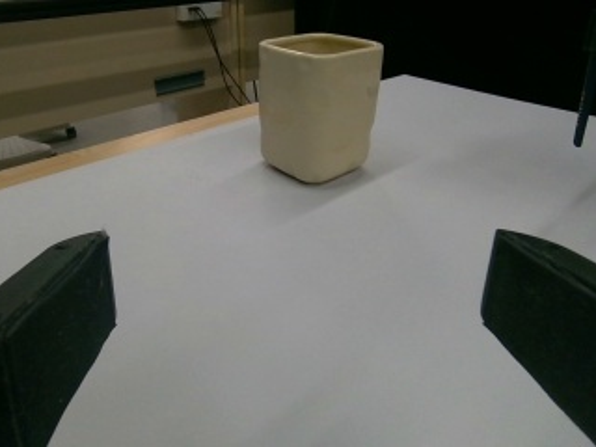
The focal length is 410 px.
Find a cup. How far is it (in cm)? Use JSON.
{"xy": [319, 105], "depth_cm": 30.6}
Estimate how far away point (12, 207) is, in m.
0.332
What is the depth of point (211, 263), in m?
0.268
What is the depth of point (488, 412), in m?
0.177
